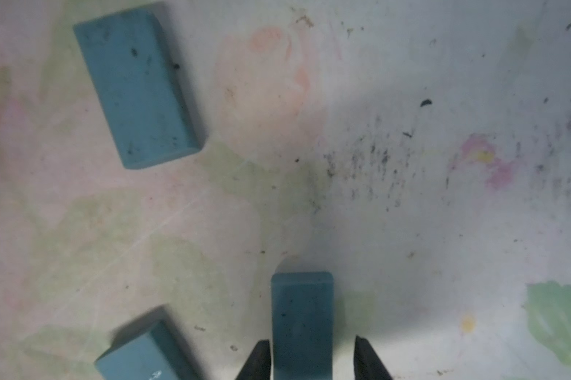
Which direction, left or right, do you sweep the blue eraser located at (x=122, y=42) to get it farther from the gripper, as the camera sees it? left
Treated as a south-up map, would the blue eraser located at (x=122, y=42) lie to the south of the blue-grey eraser located at (x=151, y=378)? yes
With 12 o'clock as straight ahead, which is closer to the direction of the blue-grey eraser located at (x=151, y=378) for a viewer in front of the camera looking back at it: 3 o'clock or 9 o'clock? 3 o'clock
